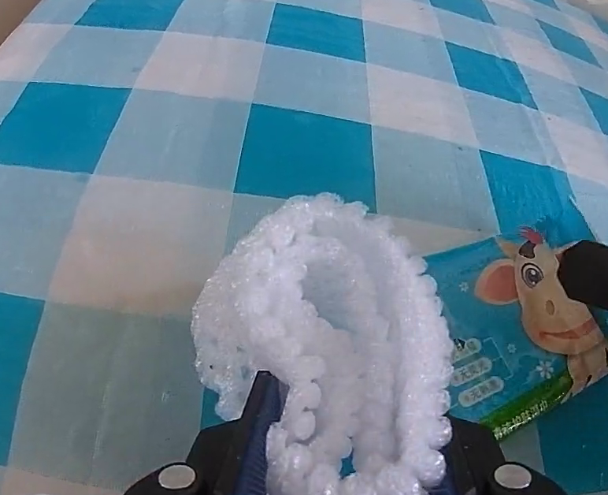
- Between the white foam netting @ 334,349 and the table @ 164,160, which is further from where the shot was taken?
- the table
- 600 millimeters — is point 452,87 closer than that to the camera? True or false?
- true
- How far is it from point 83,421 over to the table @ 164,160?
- 105 millimeters
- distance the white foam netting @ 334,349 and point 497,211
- 141 millimeters
